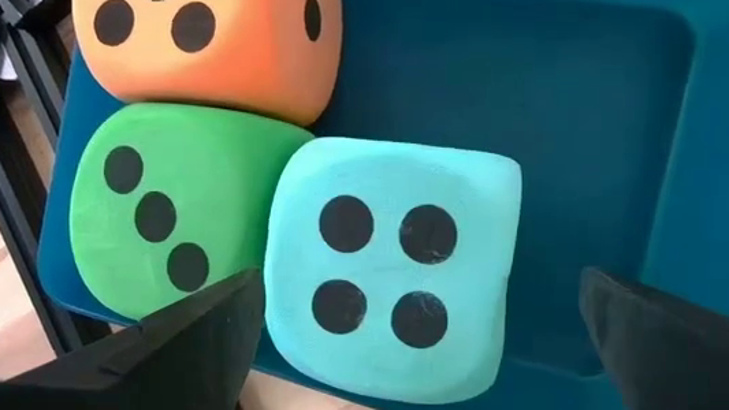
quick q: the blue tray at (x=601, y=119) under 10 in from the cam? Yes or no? Yes.
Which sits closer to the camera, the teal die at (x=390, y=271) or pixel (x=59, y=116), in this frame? teal die at (x=390, y=271)
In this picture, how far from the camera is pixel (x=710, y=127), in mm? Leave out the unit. 155
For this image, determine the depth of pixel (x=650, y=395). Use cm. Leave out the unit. 8.0
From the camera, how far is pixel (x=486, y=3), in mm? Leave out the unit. 202
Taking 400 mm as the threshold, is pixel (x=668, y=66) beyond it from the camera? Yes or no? No.
